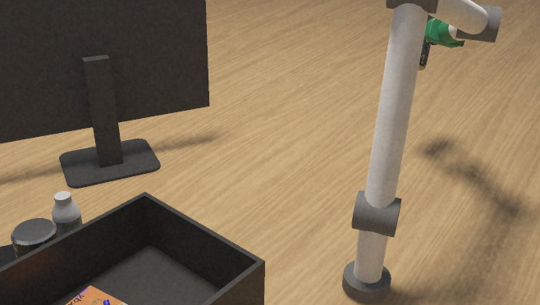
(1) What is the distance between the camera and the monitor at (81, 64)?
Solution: 120.3 cm.
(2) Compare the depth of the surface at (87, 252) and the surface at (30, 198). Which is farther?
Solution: The surface at (30, 198).
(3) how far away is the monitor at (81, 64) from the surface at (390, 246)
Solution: 77.2 cm.
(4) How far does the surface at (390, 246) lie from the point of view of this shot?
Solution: 109.6 cm.
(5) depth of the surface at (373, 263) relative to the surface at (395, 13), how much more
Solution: 13.9 cm.
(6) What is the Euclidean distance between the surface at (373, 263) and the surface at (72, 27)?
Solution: 78.7 cm.
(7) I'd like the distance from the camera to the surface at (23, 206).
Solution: 118.7 cm.
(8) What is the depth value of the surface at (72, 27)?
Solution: 115.9 cm.
